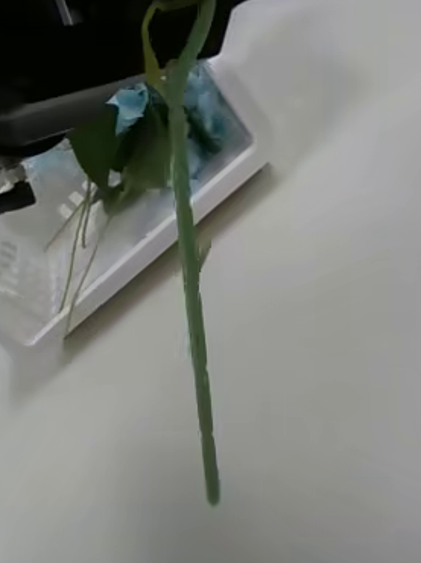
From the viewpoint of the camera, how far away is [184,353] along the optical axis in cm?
51.7

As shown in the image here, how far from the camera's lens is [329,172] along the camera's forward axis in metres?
0.539

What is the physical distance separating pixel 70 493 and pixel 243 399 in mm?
187

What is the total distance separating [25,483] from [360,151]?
434 mm

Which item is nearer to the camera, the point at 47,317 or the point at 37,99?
the point at 37,99

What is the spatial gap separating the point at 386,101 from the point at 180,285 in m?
0.247

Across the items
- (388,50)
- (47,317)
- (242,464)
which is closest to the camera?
(242,464)

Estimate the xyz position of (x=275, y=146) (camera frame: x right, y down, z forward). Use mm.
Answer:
(65, -135, 627)

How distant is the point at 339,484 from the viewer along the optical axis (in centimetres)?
34.7

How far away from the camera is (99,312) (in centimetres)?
66.0

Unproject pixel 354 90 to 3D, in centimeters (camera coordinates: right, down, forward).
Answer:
(13.5, -17.9, 59.1)

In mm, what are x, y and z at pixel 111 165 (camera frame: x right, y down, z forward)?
(-116, -135, 705)

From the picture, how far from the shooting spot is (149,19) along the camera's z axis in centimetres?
20.9

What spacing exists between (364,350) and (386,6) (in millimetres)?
419

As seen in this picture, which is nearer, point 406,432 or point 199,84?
point 406,432

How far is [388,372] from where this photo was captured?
0.375 meters

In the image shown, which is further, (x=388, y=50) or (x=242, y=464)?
(x=388, y=50)

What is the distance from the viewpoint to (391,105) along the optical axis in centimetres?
54.0

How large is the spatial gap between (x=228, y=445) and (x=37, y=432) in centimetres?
26.2

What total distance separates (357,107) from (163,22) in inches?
15.32

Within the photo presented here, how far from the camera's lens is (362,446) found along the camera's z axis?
35.4 cm

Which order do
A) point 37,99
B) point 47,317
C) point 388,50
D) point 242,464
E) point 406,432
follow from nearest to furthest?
1. point 37,99
2. point 406,432
3. point 242,464
4. point 388,50
5. point 47,317

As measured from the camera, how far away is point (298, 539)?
1.123 feet
